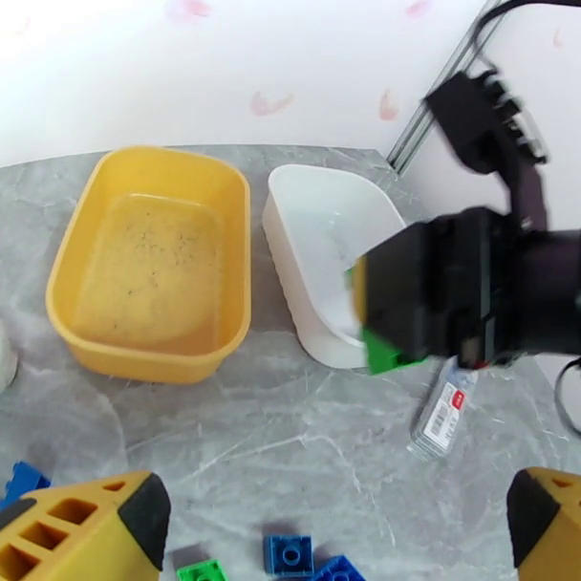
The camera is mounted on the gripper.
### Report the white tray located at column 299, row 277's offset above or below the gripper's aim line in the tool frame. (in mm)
60mm down

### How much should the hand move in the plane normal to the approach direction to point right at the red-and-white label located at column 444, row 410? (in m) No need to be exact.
0.11m to the right, 0.19m down

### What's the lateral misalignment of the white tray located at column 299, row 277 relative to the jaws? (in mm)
36mm to the left

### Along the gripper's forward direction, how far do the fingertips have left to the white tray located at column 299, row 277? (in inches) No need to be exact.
approx. 10in

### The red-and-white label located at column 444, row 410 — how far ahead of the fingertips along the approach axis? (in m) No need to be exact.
approx. 0.24m

